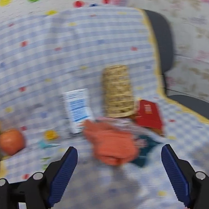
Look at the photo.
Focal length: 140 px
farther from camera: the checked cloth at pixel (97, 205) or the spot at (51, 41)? The spot at (51, 41) is further away.
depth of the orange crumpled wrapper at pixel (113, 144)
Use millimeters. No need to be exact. Close to 235 mm.
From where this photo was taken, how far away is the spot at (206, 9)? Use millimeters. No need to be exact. I'd estimate 370 mm.
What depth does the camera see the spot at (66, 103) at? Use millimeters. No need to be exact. I'd estimate 337 mm.
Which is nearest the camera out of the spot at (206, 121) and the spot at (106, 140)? The spot at (106, 140), I think.
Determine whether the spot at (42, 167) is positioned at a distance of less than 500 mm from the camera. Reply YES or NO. YES
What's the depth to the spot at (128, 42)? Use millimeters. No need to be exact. Depth: 422 mm.
